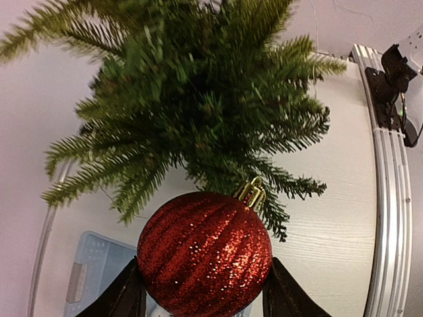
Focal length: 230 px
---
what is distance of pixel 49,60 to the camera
39.9 centimeters

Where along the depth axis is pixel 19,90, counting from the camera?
34.0 centimeters

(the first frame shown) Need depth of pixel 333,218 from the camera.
37.6 centimeters

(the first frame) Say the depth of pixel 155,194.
43.7 centimeters

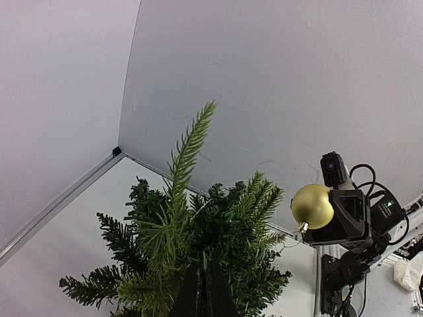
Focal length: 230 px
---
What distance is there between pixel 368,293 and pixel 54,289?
86.6 centimeters

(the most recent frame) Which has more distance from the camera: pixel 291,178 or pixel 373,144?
pixel 291,178

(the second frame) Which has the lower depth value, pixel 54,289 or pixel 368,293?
pixel 54,289

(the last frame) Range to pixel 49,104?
39.4 centimeters

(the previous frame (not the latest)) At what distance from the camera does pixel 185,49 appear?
11.7 centimeters

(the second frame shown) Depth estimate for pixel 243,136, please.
59.3 centimeters

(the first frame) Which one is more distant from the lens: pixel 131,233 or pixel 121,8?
pixel 131,233

